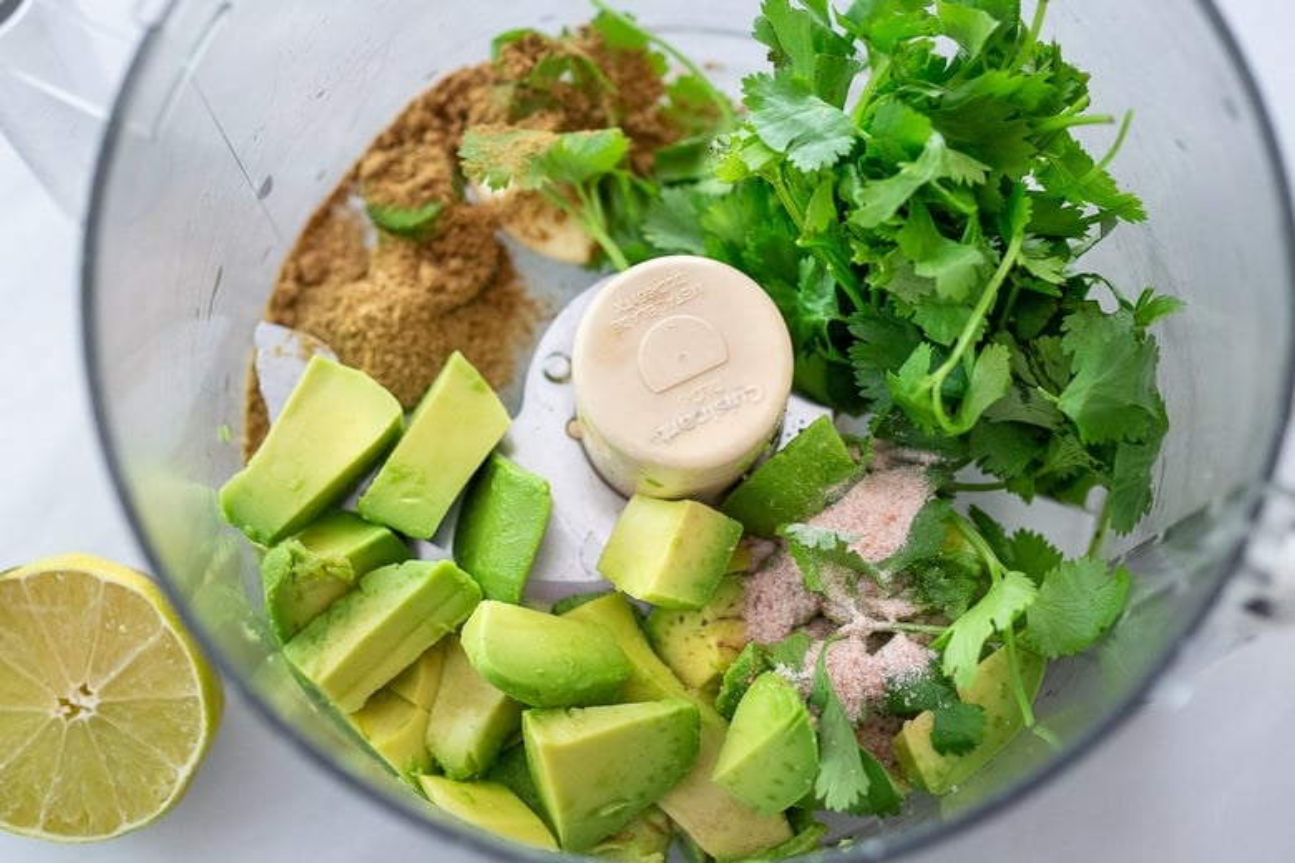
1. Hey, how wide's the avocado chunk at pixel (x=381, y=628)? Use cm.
1.9 cm.
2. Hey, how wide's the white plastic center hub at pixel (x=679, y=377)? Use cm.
4.6 cm.
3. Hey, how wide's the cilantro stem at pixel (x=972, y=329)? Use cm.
0.3 cm.
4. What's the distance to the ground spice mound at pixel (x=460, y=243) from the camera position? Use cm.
44.7 cm.
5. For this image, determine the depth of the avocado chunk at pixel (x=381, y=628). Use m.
0.383 m.
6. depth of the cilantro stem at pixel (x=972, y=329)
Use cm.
36.2 cm.
